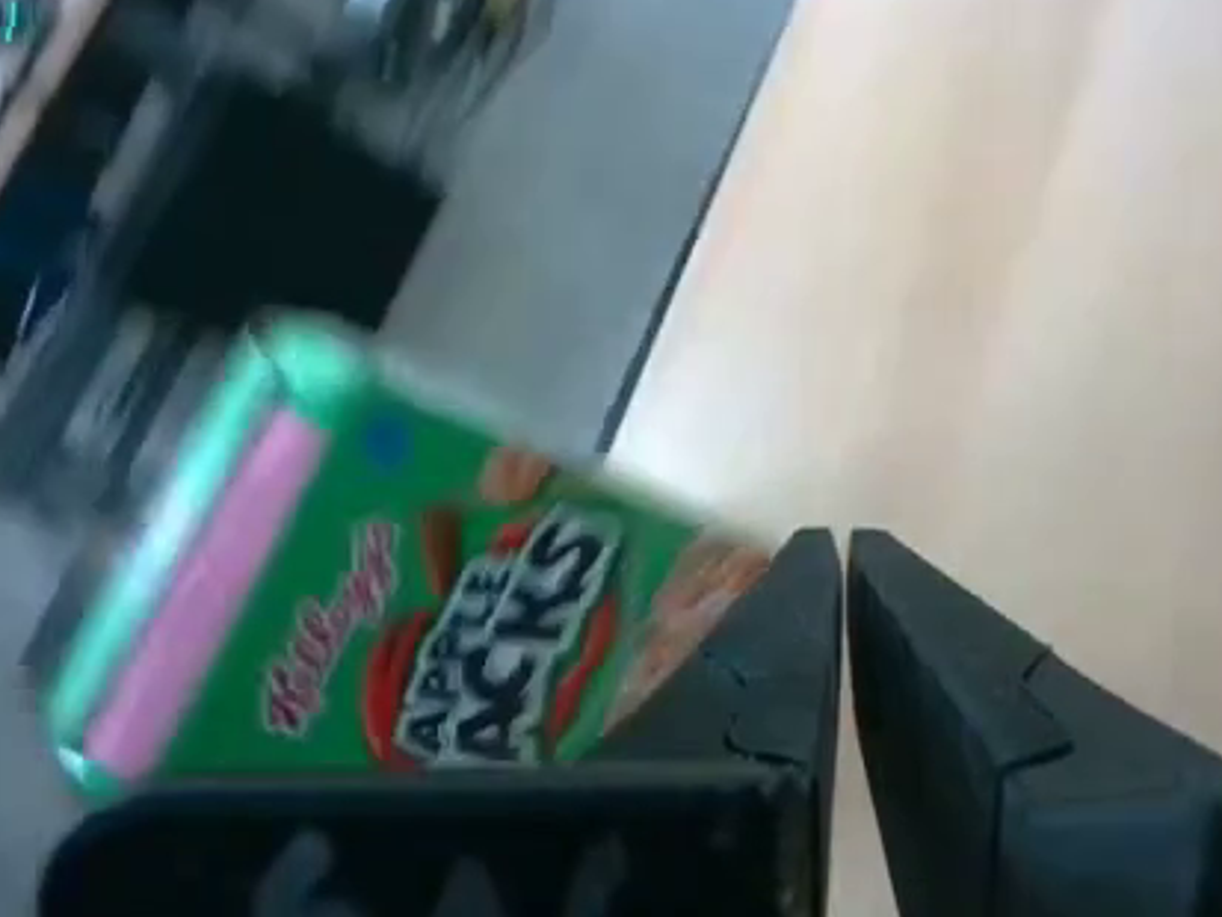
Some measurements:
how far away is the pink strip at (223, 560) from the camera in this shot
In cm, please. 13.3
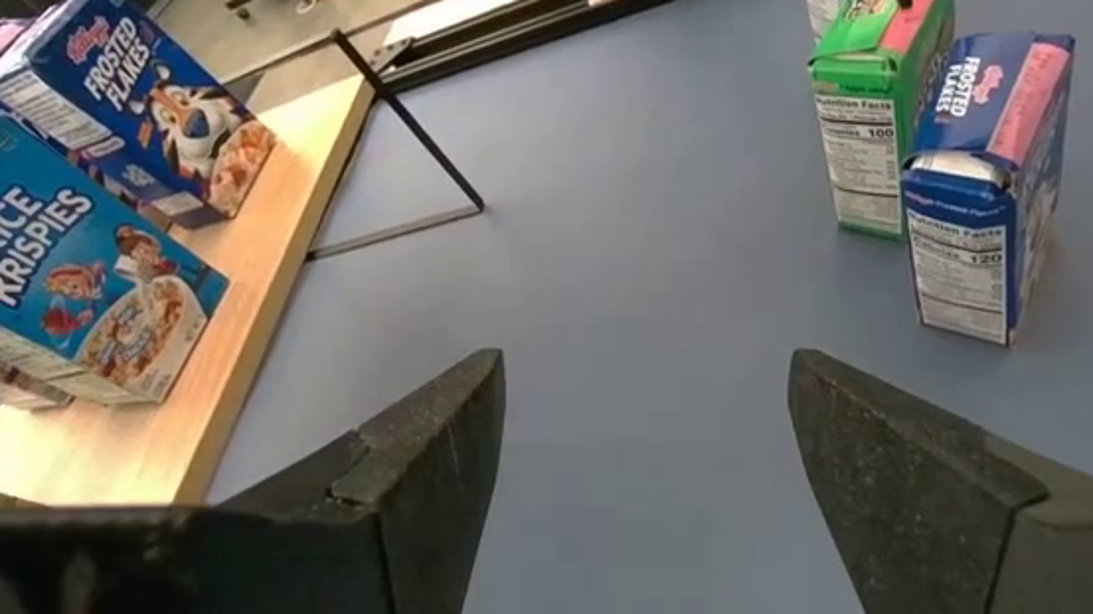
how far away is the pink strip at (1048, 58) from the camera in this shot
In cm, please. 22.6
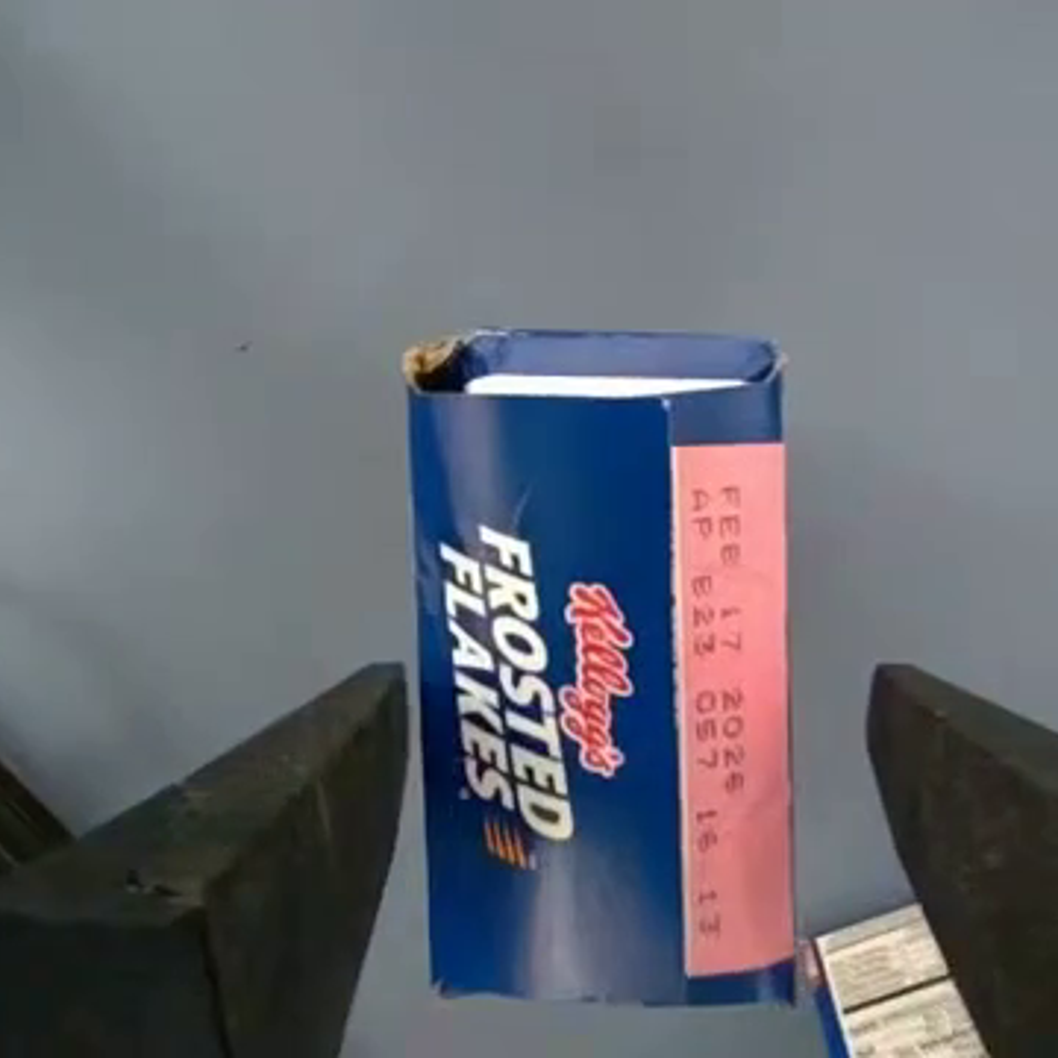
how far away is the box at (595, 439) from the camera in this shot
In cm, please. 9.2
